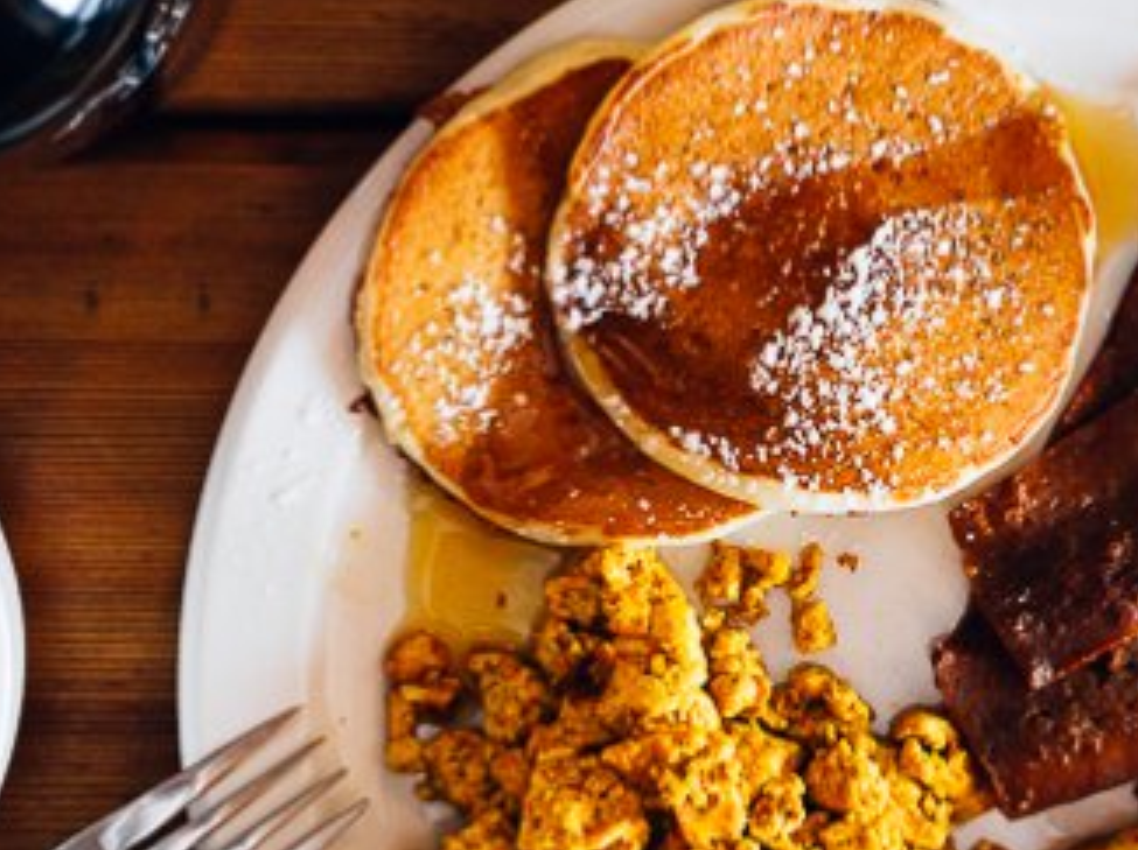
depth of the round pancake at <828, 250>: 21.1 inches.
